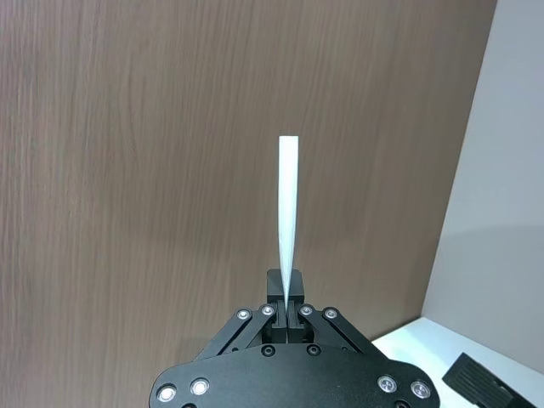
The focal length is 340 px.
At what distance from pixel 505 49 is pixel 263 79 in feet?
1.832

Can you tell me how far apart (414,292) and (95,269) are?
24.63 inches

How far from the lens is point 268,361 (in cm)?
9.5

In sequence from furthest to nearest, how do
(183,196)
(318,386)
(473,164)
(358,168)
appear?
(473,164) → (358,168) → (183,196) → (318,386)

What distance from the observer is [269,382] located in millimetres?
89

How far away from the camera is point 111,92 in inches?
9.53

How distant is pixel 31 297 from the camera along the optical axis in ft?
0.777

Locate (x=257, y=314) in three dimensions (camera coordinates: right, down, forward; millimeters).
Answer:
(-6, 41, 128)

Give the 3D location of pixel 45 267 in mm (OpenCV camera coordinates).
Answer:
(-162, 42, 237)

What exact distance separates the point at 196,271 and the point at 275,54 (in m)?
0.223

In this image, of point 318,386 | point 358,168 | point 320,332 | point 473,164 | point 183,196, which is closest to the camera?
point 318,386

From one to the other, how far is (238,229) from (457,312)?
588 millimetres

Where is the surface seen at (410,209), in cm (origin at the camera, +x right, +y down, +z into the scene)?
(24.5, 0.2, 59.1)

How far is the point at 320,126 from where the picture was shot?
1.279 feet

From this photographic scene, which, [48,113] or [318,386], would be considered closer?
[318,386]

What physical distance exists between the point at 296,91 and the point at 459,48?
0.397 meters

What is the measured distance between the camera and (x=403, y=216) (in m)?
0.578

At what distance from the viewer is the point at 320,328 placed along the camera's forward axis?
0.397 feet

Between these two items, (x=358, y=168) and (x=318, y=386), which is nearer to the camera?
(x=318, y=386)

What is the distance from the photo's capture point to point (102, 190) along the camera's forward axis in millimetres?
251

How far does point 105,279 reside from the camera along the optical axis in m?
0.267

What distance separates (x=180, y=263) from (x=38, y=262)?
0.109 meters

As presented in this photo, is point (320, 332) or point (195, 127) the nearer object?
point (320, 332)
